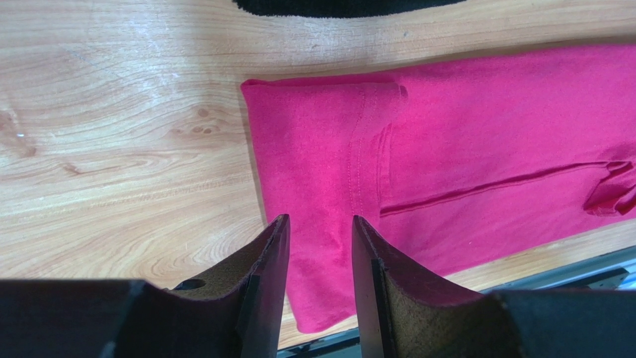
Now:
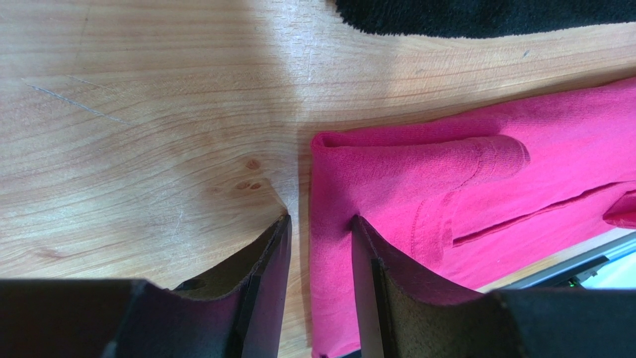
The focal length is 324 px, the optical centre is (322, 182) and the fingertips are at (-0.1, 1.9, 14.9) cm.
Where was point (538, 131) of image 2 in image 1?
[433, 87]
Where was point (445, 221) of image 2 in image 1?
[380, 176]
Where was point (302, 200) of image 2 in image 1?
[247, 147]
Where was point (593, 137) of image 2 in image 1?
[506, 103]
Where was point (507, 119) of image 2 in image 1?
[399, 75]
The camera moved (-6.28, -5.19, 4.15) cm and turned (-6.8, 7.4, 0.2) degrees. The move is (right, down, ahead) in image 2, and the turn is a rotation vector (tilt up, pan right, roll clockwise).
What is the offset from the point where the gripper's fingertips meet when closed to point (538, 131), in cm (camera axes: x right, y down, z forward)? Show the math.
Same point in image 1: (433, 87)
Lens distortion: small
Corrected for the turn = (433, 87) rotated by (6.8, -7.4, -0.2) degrees = (391, 47)
Disparity in x = 391 - 538 = -147 px
Pixels from centre = 391 - 322 = 69 px
Depth = (focal length × move right - pixels from centre × move ahead) / disparity = (324 × (-6.28) - 69 × 4.15) / (-147) = (-2034.72 - 286.35) / (-147) = -2321.07 / (-147) = 15.8 cm
Right of the camera ≈ 10.7 cm
Down from the camera ≈ -2.5 cm
Offset = (right, down, depth) - fingertips = (10.7, -2.5, 15.8) - (-0.1, 1.9, 14.9) = (10.8, -4.4, 0.9) cm
If I closed now, would that point be between the fingertips? no
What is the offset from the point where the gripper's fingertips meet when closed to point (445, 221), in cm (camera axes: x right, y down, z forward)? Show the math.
Same point in image 1: (380, 176)
Lens distortion: small
Corrected for the turn = (380, 176) rotated by (6.8, -7.4, -0.2) degrees = (338, 137)
Disparity in x = 338 - 445 = -107 px
Pixels from centre = 338 - 322 = 16 px
Depth = (focal length × move right - pixels from centre × move ahead) / disparity = (324 × (-6.28) - 16 × 4.15) / (-107) = (-2034.72 - 66.4) / (-107) = -2101.12 / (-107) = 19.6 cm
Right of the camera = (x - centre x) × depth / focal length = (445 - 322) × 19.6 / 324 = 7.4 cm
Down from the camera = (y - centre y) × depth / focal length = (221 - 182) × 19.6 / 324 = 2.4 cm
Offset = (right, down, depth) - fingertips = (7.4, 2.4, 19.6) - (-0.1, 1.9, 14.9) = (7.5, 0.5, 4.7) cm
If I closed now, would that point be between the fingertips? no
